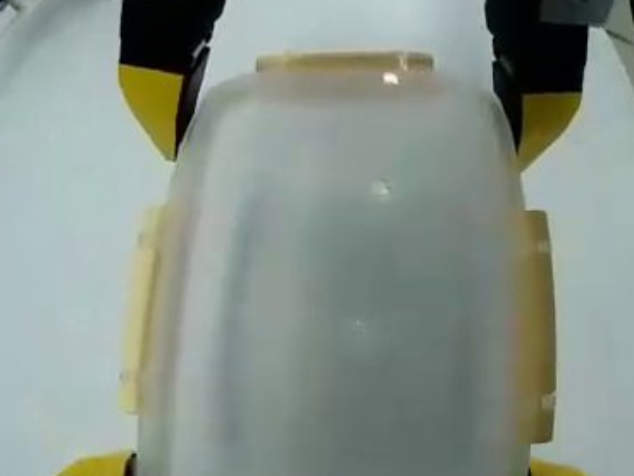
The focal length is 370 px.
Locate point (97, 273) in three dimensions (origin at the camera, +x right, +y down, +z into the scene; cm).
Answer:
(-12.8, 1.6, 18.5)

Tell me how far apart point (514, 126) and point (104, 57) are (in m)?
0.337

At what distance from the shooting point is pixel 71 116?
244mm

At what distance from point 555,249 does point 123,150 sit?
0.261m

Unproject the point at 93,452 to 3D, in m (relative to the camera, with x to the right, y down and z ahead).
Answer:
(-0.127, 0.112, 0.148)

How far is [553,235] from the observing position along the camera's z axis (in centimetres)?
15.6

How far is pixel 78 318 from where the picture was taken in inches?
6.98

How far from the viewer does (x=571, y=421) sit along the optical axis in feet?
0.405

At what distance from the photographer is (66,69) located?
28.0 cm

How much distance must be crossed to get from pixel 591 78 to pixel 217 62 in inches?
10.47

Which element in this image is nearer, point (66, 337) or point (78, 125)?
point (66, 337)

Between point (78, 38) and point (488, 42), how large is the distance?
0.405 metres

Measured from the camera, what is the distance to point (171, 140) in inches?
4.16

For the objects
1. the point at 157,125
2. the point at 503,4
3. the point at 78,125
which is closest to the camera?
the point at 503,4

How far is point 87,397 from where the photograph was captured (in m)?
0.160

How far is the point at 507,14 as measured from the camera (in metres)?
0.073

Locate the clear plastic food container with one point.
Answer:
(338,331)

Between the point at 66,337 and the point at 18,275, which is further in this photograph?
the point at 18,275
